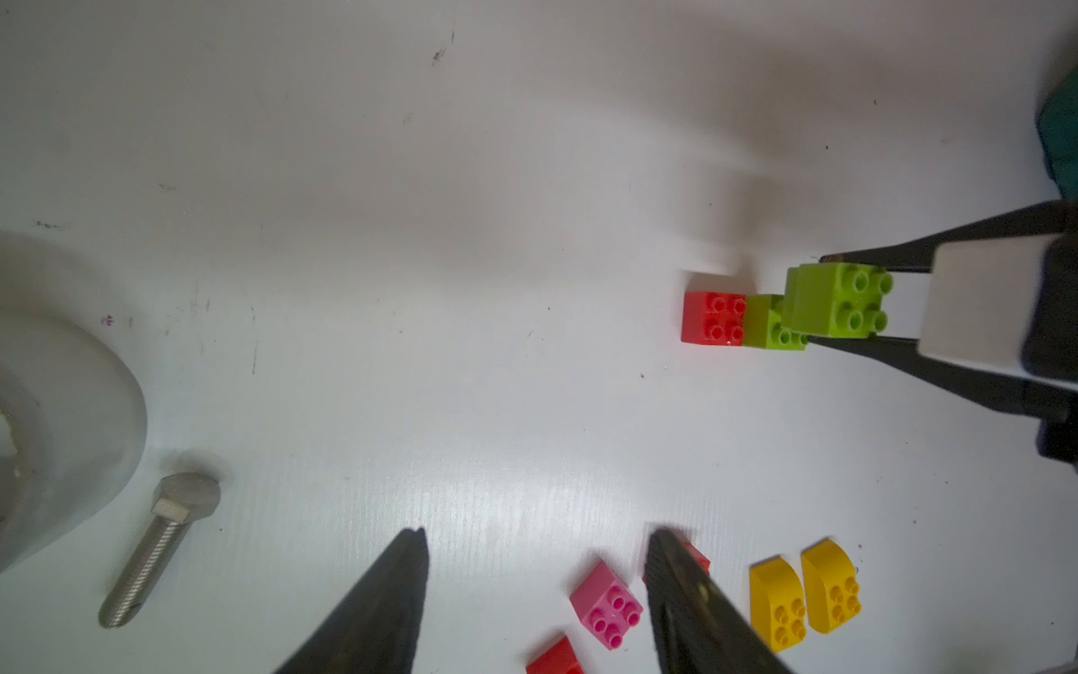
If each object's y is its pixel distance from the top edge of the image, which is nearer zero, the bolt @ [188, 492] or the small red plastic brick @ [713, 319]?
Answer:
The small red plastic brick
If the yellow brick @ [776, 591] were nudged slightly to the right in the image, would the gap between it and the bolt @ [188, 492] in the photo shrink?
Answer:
No
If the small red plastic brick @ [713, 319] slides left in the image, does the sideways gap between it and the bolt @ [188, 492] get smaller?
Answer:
Yes
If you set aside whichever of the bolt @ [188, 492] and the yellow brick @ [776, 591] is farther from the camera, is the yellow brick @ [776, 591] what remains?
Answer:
No
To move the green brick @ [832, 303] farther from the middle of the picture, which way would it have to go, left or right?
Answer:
Right
